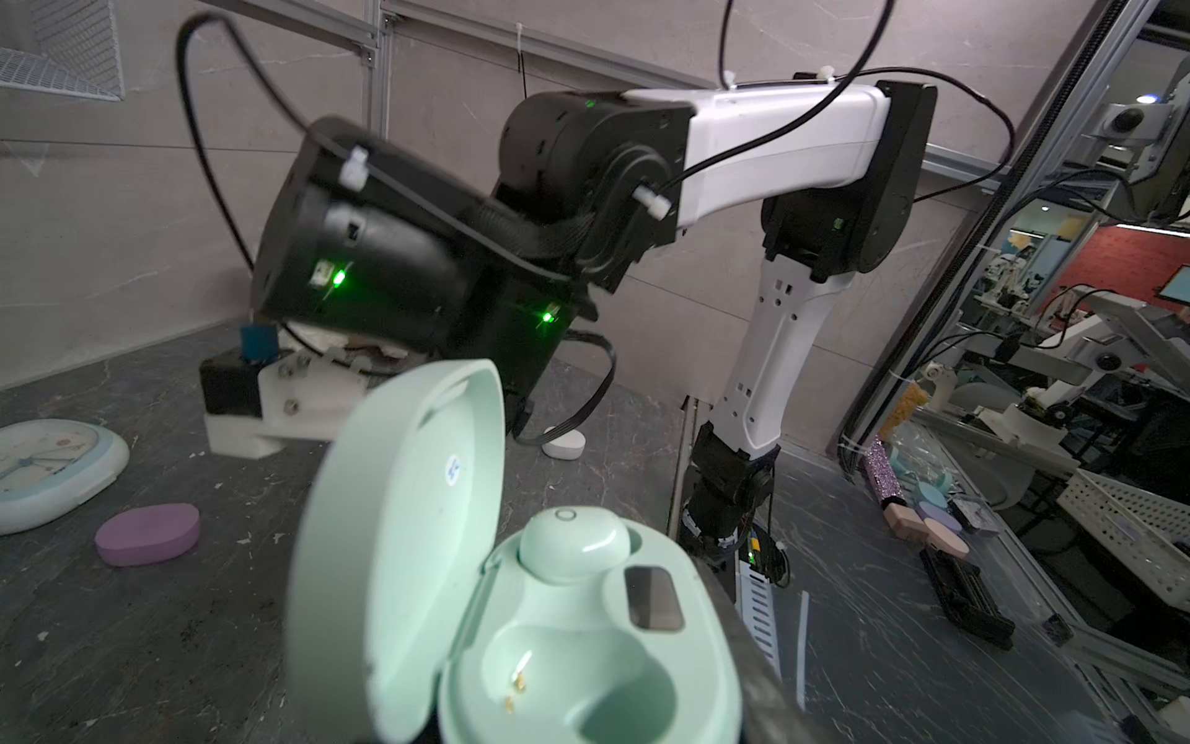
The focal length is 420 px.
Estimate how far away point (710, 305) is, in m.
0.758
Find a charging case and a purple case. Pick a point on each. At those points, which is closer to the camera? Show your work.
Charging case: at (580, 643), depth ~ 6.2 cm
Purple case: at (147, 534), depth ~ 33.5 cm
Compare the depths: 6.2 < 33.5
Closer to the camera: charging case
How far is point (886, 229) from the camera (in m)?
0.316
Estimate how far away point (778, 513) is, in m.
0.605
